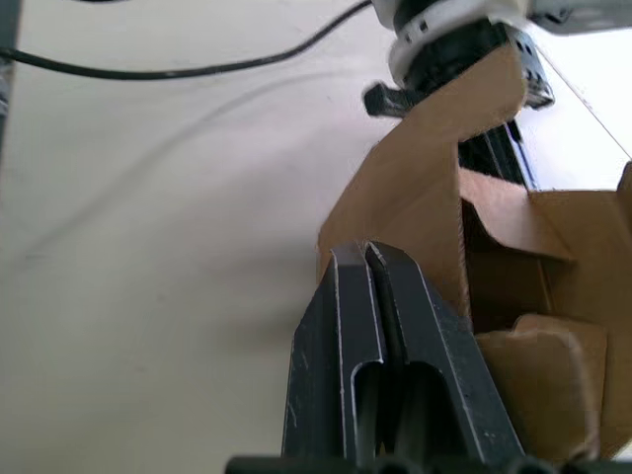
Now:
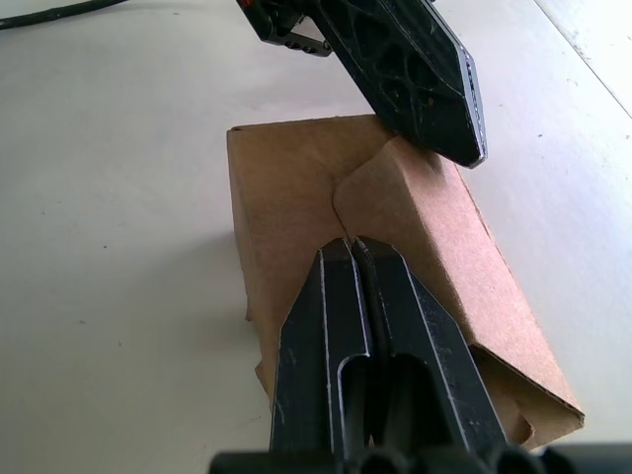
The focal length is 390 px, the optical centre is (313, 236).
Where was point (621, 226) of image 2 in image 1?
hidden
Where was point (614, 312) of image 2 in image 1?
hidden
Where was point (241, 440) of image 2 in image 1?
out of view
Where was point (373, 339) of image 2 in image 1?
on the gripper
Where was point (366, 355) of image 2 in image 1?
on the gripper
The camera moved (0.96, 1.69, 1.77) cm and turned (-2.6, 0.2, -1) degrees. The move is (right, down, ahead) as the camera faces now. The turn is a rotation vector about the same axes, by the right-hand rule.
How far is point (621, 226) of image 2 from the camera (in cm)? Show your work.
In image 1: hidden, so can't triangulate
Estimated depth: about 19.8 cm
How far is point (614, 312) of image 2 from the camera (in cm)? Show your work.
In image 1: hidden, so can't triangulate
Estimated depth: about 17.7 cm
